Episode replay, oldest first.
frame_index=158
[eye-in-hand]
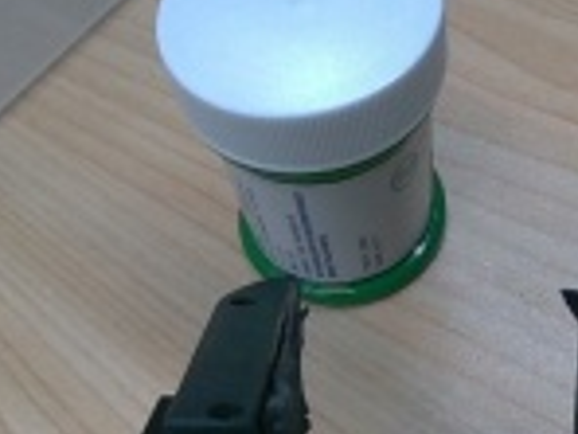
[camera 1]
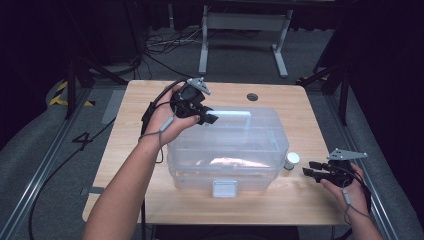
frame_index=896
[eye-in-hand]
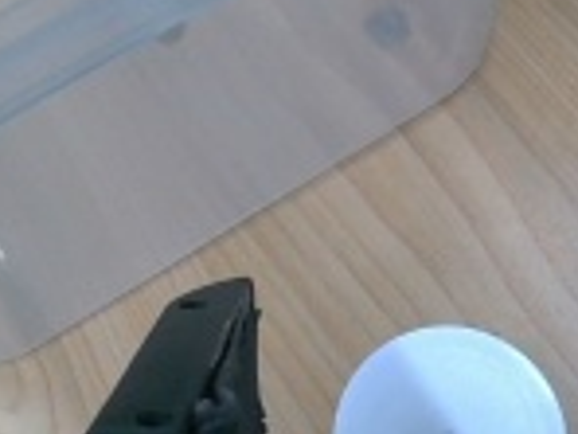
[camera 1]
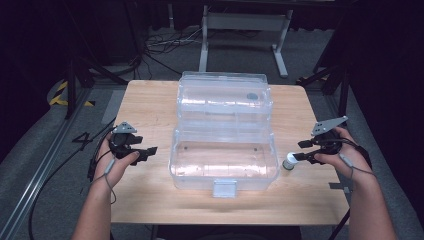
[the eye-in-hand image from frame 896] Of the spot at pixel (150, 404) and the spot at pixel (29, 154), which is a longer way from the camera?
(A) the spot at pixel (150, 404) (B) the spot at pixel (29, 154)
(B) the spot at pixel (29, 154)
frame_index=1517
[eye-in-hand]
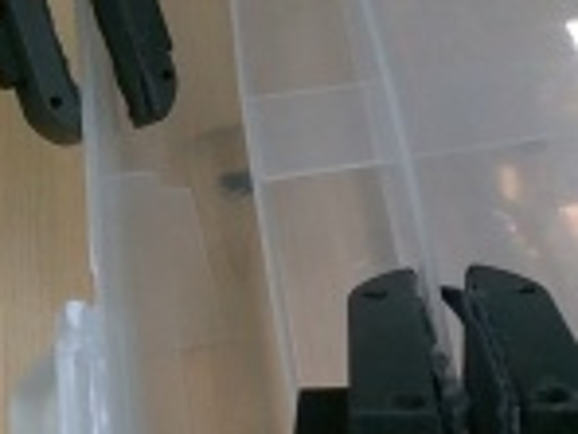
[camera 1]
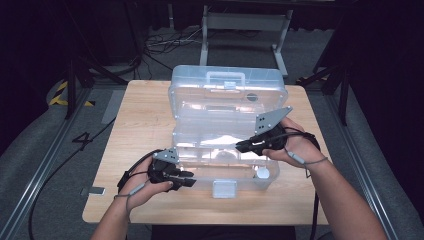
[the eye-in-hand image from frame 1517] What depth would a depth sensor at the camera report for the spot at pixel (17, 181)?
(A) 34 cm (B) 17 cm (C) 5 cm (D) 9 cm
(A) 34 cm
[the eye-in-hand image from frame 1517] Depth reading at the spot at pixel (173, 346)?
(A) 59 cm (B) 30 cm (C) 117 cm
(B) 30 cm
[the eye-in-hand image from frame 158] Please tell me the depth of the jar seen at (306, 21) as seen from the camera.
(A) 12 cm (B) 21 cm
(A) 12 cm
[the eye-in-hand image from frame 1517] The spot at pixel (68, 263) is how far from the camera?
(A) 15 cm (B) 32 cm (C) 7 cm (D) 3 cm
(B) 32 cm
